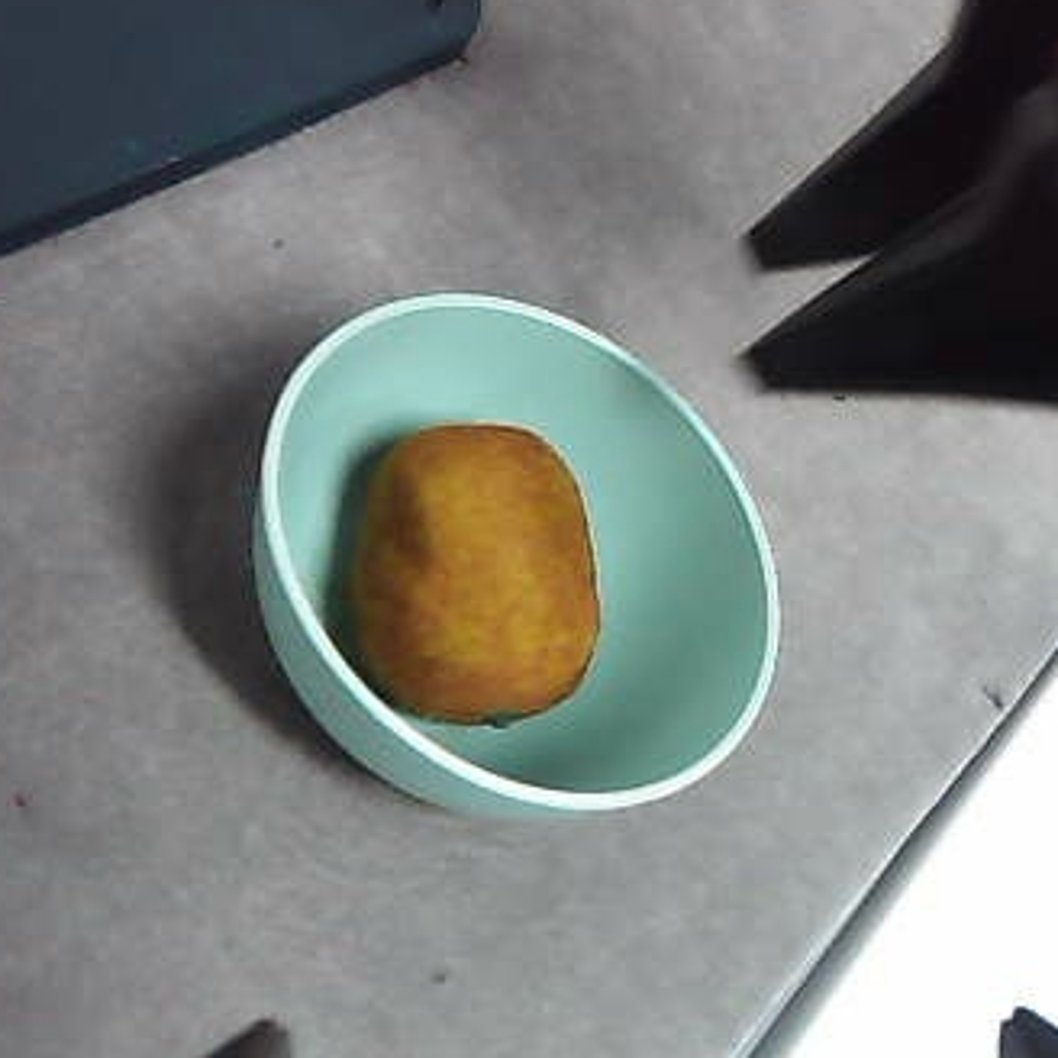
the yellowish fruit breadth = 0.054 m.
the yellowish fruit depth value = 0.312 m.
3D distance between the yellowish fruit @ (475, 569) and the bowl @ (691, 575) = 0.067 m.
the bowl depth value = 0.359 m.
